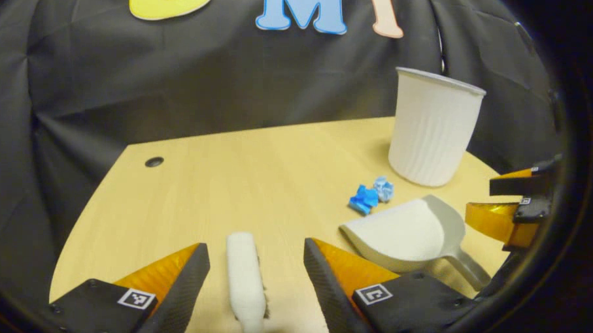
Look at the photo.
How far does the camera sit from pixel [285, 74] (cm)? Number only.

46.8

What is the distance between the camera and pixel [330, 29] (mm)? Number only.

435

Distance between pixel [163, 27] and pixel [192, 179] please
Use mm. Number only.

391

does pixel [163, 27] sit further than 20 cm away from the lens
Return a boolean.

True

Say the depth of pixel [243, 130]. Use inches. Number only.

20.5

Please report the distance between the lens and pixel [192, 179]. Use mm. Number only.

353

